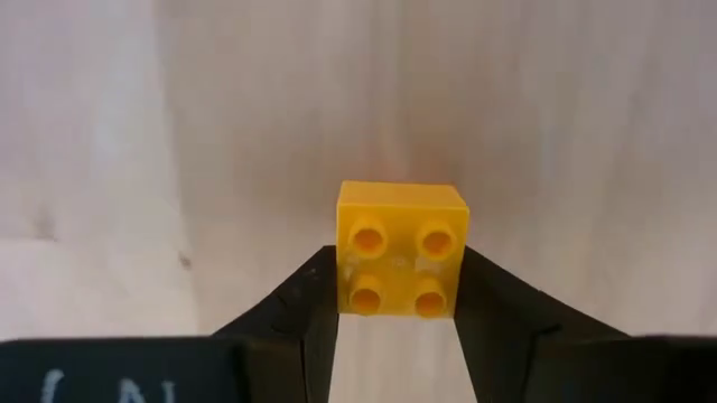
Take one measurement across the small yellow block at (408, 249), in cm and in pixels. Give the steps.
Physical span ≈ 3.2 cm
Edges: (337, 247), (463, 252)
Apparent span = √((463 - 337)² + (252 - 247)²) = 126 px
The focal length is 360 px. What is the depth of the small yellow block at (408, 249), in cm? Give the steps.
Distance from the camera = focal length × physical span / apparent span = 360 × 3.2 / 126 = 9.1 cm
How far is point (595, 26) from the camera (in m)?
0.101
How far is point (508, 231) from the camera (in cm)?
12.1
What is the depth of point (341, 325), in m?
0.135
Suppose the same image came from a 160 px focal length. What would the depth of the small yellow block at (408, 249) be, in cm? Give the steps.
Distance from the camera = focal length × physical span / apparent span = 160 × 3.2 / 126 = 4.1 cm
